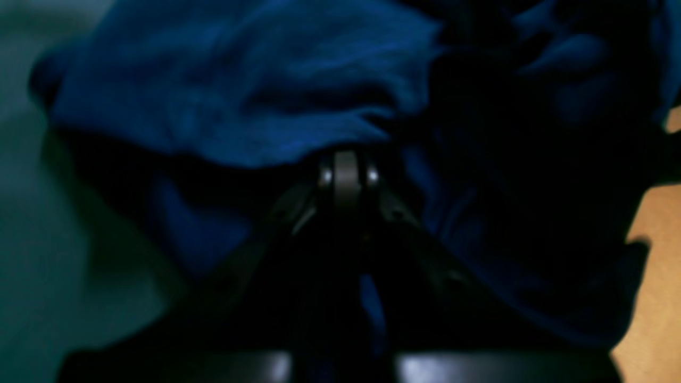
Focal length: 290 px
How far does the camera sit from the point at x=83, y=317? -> Approximately 4.8 inches.
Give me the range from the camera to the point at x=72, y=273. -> 4.8 inches.
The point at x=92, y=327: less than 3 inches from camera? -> no
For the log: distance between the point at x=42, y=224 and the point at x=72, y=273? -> 1.0 inches
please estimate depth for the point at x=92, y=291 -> It's 4.8 inches away.
